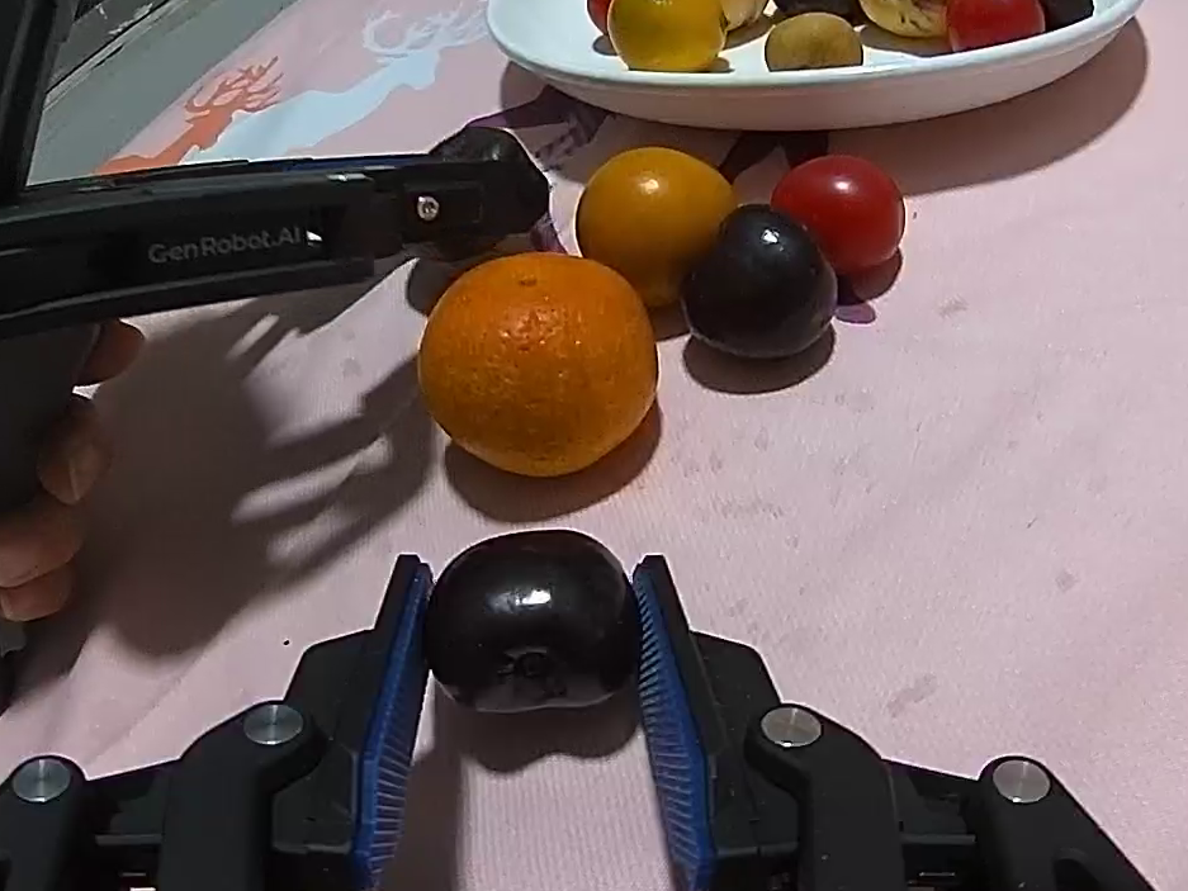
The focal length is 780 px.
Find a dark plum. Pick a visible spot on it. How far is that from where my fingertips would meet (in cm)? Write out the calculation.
Where the fingertips would meet: pixel (538, 598), depth: about 12.9 cm
Dark plum: pixel (762, 284), depth: about 14.9 cm
Forward = object depth - fingertip depth = 14.9 - 12.9 = 2.0 cm
Right of the fingertips: about 4.4 cm
Down from the fingertips: about -5.6 cm
Total distance = sqrt(forward^2 + right^2 + down^2) = sqrt(2.0^2 + 4.4^2 + (-5.6)^2) = 7.4 cm
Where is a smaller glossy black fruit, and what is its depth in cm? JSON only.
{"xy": [530, 635], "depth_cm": 10.7}
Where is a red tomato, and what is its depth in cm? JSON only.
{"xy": [838, 214], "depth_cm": 15.9}
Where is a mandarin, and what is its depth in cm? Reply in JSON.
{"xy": [540, 366], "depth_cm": 13.7}
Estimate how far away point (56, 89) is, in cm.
113.3
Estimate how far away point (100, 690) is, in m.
0.158
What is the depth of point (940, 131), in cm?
19.7
